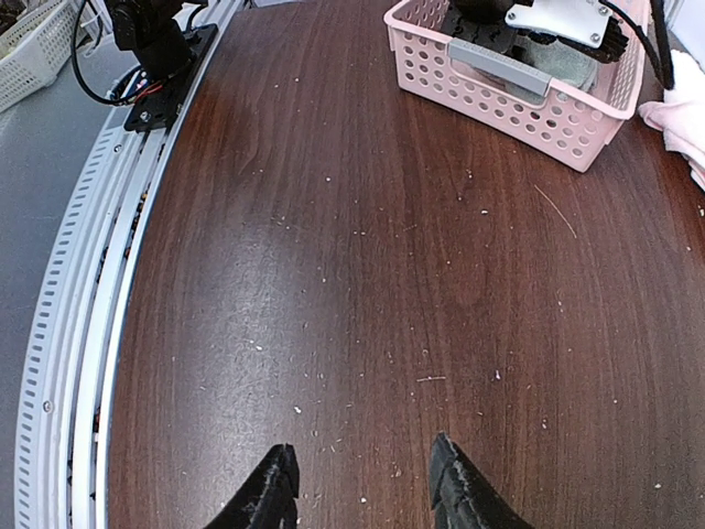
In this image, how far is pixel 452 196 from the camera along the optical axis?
28.1cm

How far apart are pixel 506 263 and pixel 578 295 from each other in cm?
6.1

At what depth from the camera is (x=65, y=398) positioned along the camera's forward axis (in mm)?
239

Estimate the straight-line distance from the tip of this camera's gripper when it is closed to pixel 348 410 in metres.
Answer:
0.139

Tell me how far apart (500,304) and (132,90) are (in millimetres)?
497

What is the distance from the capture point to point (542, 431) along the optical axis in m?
0.205

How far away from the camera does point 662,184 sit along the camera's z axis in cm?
26.7

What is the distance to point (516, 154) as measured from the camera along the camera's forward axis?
292mm

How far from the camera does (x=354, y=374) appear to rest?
235 mm

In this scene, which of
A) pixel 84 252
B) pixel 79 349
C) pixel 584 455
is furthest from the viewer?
pixel 84 252

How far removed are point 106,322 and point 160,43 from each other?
30.1 centimetres

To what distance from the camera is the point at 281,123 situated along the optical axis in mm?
332

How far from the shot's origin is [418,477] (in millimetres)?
204

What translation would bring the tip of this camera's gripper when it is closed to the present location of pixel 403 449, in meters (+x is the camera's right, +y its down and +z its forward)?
(0.027, 0.062, 0.120)

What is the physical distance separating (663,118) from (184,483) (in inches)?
20.94

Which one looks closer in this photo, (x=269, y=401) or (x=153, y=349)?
(x=269, y=401)

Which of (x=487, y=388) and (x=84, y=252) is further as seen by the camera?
(x=84, y=252)

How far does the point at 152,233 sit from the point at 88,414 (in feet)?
0.555

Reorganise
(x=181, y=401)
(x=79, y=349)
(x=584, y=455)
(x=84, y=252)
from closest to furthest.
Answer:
(x=584, y=455), (x=181, y=401), (x=79, y=349), (x=84, y=252)

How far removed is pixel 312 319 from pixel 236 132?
20.3 cm

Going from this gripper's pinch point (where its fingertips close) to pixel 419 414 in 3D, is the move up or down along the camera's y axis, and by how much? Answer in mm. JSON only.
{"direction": "down", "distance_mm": 41}

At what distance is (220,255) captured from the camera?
281 mm

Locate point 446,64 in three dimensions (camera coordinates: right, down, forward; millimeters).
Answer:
(72, -160, 268)

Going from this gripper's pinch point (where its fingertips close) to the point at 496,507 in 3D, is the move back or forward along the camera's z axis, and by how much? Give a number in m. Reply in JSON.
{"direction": "back", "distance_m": 0.033}

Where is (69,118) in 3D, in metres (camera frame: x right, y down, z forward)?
(-0.412, -0.205, 0.396)

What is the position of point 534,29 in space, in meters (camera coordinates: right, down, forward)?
(0.133, -0.175, 0.222)

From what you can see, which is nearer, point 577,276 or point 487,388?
point 487,388
